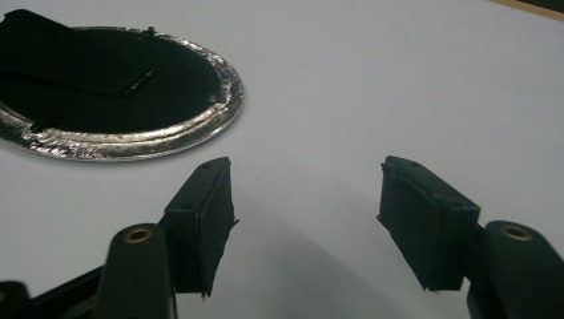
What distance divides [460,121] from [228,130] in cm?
15.4

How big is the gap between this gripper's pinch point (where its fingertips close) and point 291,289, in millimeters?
46

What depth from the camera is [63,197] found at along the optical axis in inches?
5.31

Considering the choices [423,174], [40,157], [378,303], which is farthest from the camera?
[40,157]

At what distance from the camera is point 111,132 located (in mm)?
153

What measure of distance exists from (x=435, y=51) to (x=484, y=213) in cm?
16.4

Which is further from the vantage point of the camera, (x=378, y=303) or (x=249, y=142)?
(x=249, y=142)

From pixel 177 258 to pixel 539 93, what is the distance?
28.3 cm

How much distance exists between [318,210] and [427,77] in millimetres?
155

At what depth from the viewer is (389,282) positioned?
0.398ft

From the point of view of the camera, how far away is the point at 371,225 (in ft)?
0.453

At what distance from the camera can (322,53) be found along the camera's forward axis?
0.234 meters

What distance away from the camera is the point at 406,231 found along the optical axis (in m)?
0.082

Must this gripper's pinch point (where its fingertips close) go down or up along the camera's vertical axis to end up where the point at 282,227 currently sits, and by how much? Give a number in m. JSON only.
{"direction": "down", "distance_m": 0.025}

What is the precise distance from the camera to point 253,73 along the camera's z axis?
0.210 metres

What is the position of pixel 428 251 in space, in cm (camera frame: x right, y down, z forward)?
(3.6, 2.3, 7.1)

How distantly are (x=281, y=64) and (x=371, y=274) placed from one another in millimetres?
160

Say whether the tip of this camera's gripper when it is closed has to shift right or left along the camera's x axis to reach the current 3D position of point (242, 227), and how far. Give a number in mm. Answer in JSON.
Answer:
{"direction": "left", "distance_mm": 27}

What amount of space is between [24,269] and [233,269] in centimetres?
8.2

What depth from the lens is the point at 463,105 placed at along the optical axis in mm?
205

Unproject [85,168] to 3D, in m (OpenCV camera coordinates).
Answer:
(-0.100, 0.005, 0.147)

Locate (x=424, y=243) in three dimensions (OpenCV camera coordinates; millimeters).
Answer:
(36, 21, 73)

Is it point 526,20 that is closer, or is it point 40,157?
point 40,157

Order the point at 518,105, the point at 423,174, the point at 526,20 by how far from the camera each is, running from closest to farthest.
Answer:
the point at 423,174, the point at 518,105, the point at 526,20

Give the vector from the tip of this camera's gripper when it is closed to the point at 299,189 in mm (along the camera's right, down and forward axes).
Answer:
(1, 9, 36)

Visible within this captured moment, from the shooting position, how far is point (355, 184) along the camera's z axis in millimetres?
153
